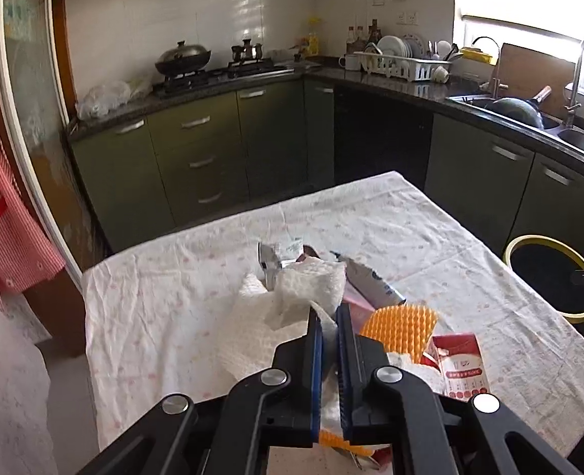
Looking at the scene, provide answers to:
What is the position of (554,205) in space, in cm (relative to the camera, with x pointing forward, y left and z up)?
(66.7, -75.4, 9.7)

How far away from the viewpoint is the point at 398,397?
6.2cm

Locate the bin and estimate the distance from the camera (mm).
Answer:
[551,276], 509 mm

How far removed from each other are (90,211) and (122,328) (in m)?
1.328

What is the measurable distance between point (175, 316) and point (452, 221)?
473 mm

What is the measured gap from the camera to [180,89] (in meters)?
1.403

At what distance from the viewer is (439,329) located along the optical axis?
335mm

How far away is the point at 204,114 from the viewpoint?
4.684 ft

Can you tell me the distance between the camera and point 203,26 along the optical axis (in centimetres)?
158.7

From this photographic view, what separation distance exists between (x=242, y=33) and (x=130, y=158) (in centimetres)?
112.1

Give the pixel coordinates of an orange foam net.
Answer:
[398,325]

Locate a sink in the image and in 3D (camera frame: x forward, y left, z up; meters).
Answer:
(581, 134), at (0.740, -1.070, 0.398)

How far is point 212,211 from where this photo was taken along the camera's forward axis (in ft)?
5.707

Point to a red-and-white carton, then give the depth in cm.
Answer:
(462, 363), 25.9 cm

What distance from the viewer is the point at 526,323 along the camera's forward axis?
1.027 feet

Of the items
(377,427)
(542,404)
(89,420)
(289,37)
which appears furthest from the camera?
(289,37)

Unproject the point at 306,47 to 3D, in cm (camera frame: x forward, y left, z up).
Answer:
(190.7, -7.0, 133.2)

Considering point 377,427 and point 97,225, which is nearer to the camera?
point 377,427

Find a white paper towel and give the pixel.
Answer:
[266, 322]

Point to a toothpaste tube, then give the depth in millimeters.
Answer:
[373, 284], 350 millimeters

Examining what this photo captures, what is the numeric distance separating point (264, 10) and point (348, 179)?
52.55 inches

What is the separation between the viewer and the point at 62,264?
78.6cm

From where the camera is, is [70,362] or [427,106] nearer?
[427,106]
